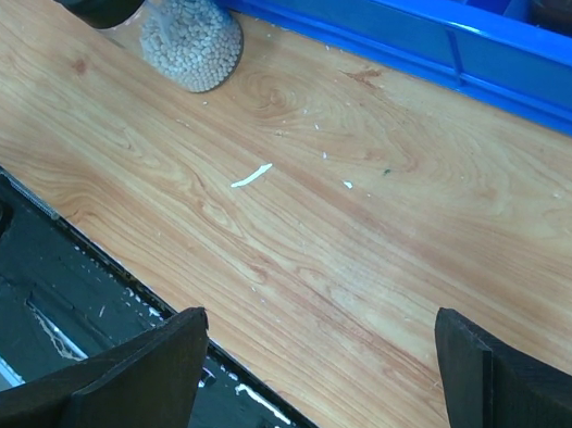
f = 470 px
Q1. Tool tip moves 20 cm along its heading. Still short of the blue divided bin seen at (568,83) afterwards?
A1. no

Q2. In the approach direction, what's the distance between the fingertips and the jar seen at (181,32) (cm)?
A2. 21.7 cm

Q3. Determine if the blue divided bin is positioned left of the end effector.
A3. no

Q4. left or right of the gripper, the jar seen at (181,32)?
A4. left

